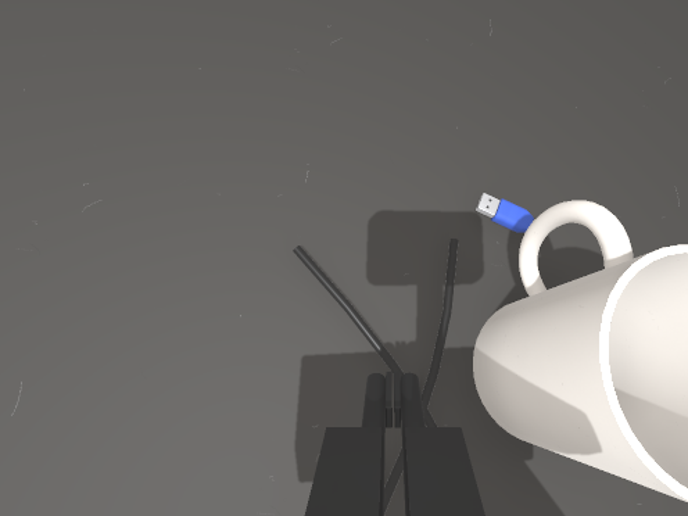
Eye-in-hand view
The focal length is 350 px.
- What's the z-distance of pixel [168, 455] from the camera?
- Pixel [168, 455] sits about 7 inches away.
- What's the z-distance of the mug @ [673, 365] from the camera?
- The mug @ [673, 365] sits about 6 inches away.
- What's the z-distance of the USB stick @ [505, 212] from the camera?
- The USB stick @ [505, 212] sits about 9 inches away.
- What's the z-distance of pixel [3, 279] from the camera?
- Pixel [3, 279] sits about 8 inches away.
- What's the z-distance of pixel [33, 401] from the camera?
- Pixel [33, 401] sits about 7 inches away.
- What's the z-distance of pixel [422, 25] from the camera?
- Pixel [422, 25] sits about 11 inches away.
- Could you tell me how far apart the mug @ [673, 365] and the USB stick @ [505, 212] really are?
- They're about 5 inches apart.
